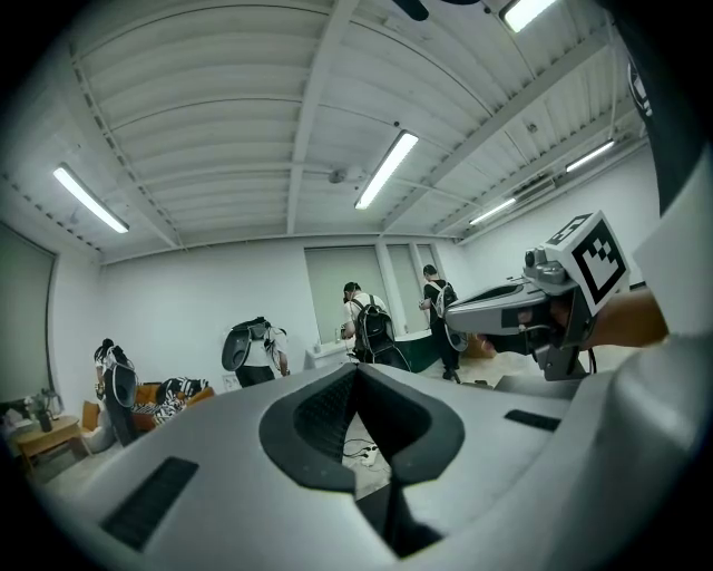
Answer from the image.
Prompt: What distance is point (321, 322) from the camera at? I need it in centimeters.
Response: 270.7 centimeters.

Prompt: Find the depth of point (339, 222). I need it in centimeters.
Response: 294.8 centimeters.

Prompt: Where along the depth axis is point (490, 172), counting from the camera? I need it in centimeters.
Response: 202.8 centimeters.

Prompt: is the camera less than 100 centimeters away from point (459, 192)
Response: No.

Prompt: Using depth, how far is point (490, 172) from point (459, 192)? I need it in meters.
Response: 0.663 meters.

